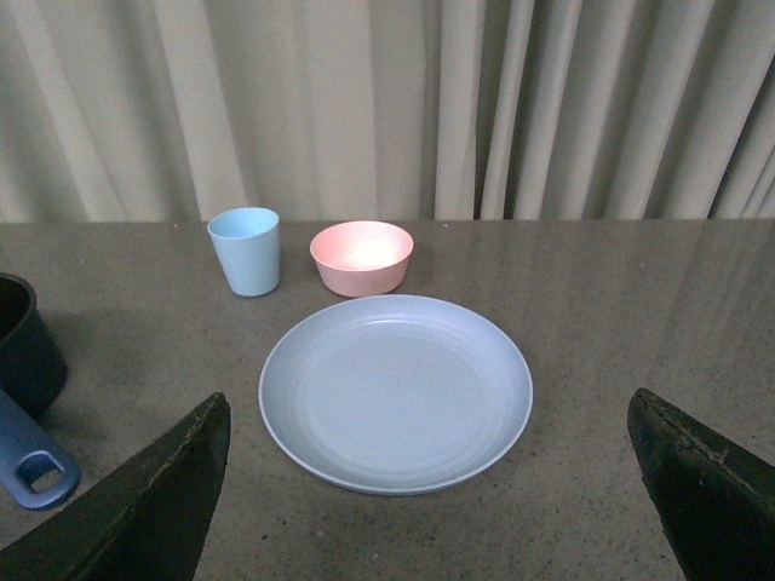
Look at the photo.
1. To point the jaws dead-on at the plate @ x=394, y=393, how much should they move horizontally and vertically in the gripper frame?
It's 0.004 meters to the left and 0.205 meters down in the gripper's frame.
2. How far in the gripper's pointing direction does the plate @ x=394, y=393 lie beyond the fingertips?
0.235 meters from the fingertips.
